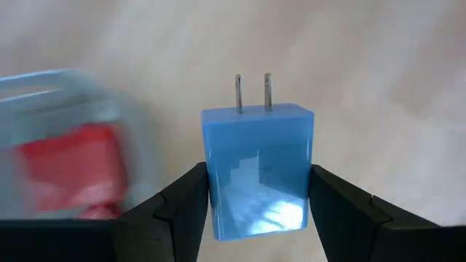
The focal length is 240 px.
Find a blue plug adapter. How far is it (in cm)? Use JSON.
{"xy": [258, 135], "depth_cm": 9.2}
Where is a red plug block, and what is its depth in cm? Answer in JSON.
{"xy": [73, 162], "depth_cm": 16.8}
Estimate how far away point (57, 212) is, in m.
0.20
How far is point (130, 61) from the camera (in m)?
0.20
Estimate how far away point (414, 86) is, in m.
0.21
